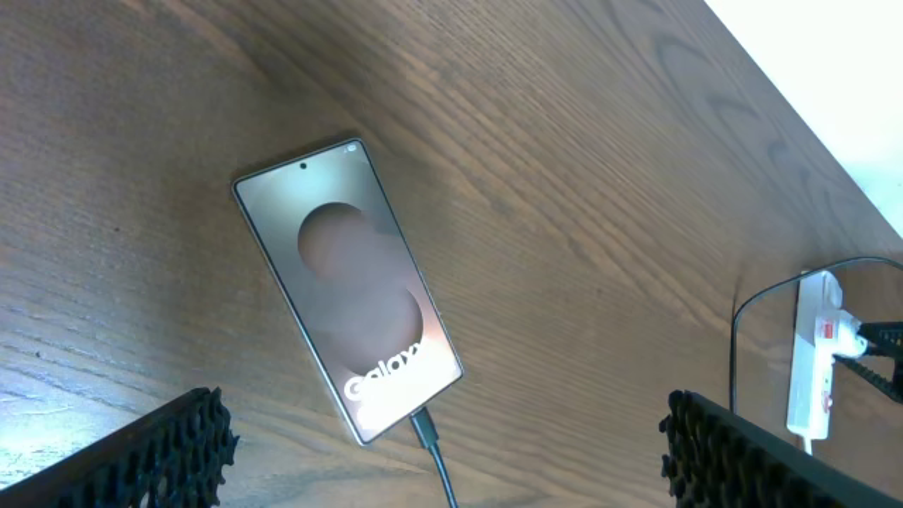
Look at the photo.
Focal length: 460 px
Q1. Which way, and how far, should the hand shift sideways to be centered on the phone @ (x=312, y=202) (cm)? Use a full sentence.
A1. Seen from the wrist camera, the phone @ (x=312, y=202) is offset from the fingertips by 7.8 centimetres left.

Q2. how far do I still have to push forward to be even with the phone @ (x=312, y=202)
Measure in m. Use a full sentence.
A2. The forward distance from the fingertips along the gripper's pointing direction to the phone @ (x=312, y=202) is 0.168 metres.

